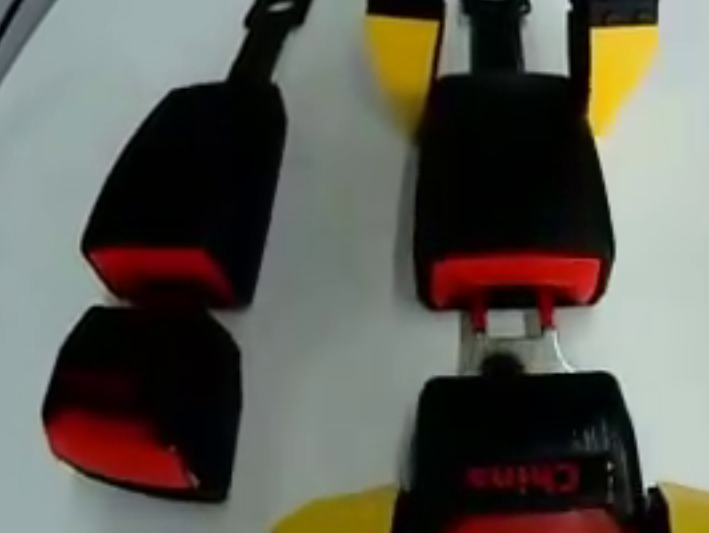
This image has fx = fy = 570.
Query: At what distance from the camera does the spot at [89, 382] appear? Roughly is fine.
Result: around 0.13 m
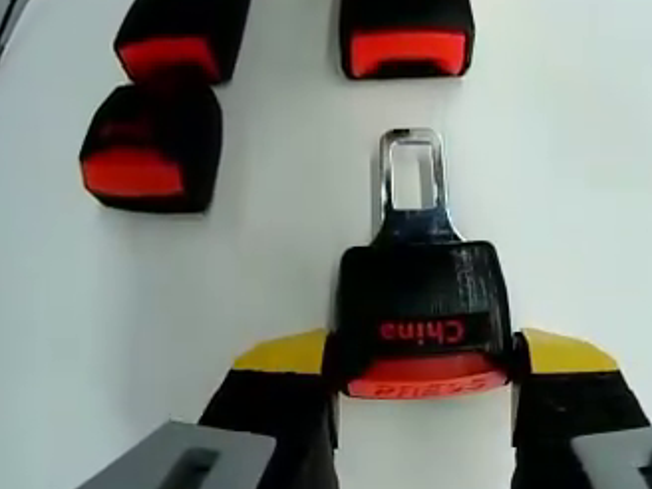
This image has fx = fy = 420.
Query: At what distance from the camera does the spot at [503, 444] appear? Roughly is fine.
Result: around 0.12 m
